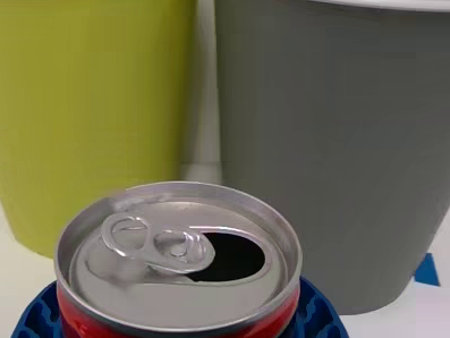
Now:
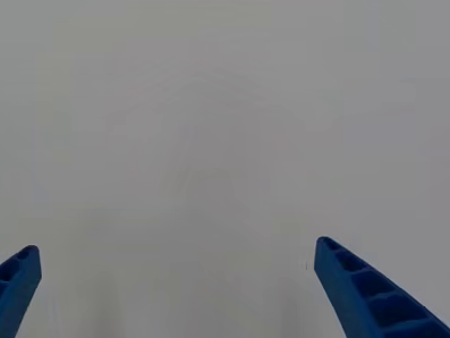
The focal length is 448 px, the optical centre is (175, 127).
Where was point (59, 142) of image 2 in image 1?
out of view
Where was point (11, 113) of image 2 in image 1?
out of view
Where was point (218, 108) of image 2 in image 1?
out of view
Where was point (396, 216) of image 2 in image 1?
out of view
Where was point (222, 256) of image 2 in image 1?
out of view
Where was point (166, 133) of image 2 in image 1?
out of view
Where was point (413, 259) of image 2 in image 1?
out of view
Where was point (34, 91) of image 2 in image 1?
out of view
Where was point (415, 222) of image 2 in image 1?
out of view
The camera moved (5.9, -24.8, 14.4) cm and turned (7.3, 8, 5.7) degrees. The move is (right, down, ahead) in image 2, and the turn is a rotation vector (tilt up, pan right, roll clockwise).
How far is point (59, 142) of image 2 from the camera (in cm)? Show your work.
In image 1: out of view, so can't triangulate
Estimated depth ≈ 21.8 cm
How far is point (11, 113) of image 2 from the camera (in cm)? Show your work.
In image 1: out of view, so can't triangulate
Estimated depth ≈ 21.6 cm
